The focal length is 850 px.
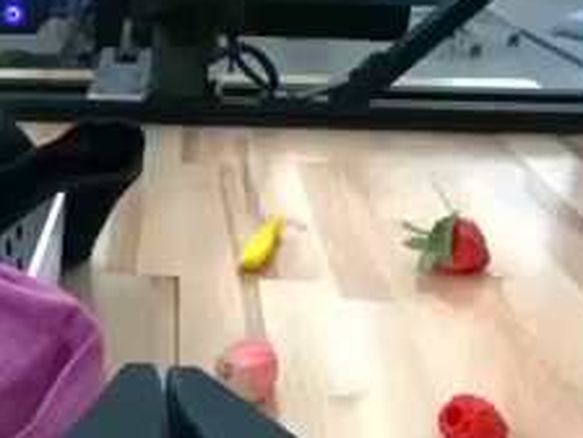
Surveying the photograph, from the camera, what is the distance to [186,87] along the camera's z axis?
1.119 metres

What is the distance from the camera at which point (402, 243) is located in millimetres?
758

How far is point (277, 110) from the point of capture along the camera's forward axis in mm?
1142

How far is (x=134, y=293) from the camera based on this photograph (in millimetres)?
612

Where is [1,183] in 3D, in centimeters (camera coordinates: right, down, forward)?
(-16.1, -2.0, 45.0)

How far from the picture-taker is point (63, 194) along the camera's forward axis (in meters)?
0.471

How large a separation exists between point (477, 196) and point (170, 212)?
0.318 metres

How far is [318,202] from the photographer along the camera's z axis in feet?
2.755

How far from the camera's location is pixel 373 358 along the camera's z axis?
0.561 metres

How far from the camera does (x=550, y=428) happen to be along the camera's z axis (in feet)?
1.674

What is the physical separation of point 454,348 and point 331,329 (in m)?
0.078

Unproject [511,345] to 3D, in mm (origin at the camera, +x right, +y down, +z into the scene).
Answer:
(139, 84, 601)

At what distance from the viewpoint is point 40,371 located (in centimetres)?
26.4

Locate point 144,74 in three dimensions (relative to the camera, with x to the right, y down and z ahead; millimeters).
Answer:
(-207, -203, 1177)
